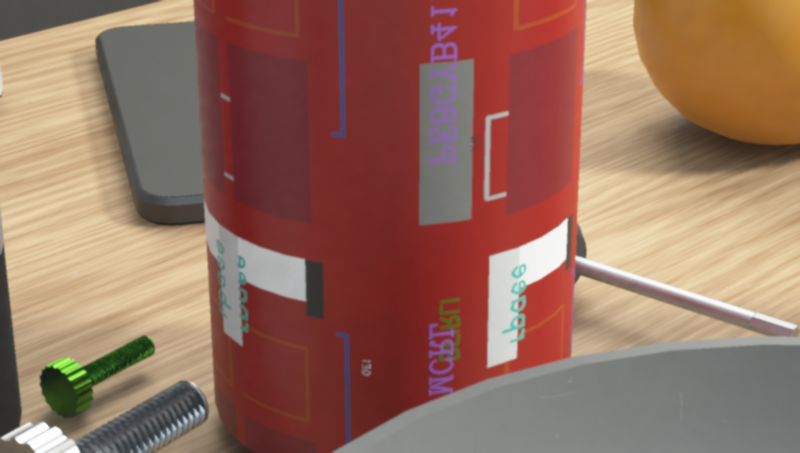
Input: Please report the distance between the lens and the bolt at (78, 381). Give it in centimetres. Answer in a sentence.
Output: I'd estimate 35.4 centimetres.
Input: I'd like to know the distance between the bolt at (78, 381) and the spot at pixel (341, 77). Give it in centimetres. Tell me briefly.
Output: roughly 10.2 centimetres
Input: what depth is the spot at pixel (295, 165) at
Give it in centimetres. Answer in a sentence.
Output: Its depth is about 30.1 centimetres.
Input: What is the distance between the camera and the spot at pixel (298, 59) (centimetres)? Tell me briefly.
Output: 29.3 centimetres.
